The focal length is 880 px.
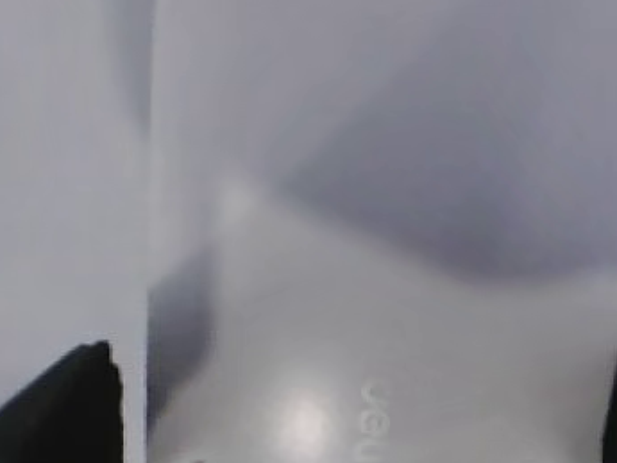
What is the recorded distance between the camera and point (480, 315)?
0.370 feet

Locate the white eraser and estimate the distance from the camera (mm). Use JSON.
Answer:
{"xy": [397, 263], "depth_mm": 112}

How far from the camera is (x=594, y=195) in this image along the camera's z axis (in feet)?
0.353

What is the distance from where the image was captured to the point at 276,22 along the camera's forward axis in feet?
0.350

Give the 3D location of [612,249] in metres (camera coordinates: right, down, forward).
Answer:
(0.038, 0.002, 0.109)

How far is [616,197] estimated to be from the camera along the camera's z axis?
0.352 feet

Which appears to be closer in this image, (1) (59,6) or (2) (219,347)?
(2) (219,347)

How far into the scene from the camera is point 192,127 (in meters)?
0.110

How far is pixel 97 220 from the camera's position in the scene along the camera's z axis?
0.149 m

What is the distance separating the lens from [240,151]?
11.0 centimetres

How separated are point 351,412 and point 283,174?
0.034 m

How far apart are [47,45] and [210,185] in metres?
0.046

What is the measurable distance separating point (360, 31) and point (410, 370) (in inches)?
1.75

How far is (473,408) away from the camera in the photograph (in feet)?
0.384

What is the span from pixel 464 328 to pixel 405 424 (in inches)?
0.63

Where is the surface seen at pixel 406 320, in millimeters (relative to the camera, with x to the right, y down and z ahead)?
(13, 12, 114)

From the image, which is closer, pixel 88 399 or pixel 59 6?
pixel 88 399
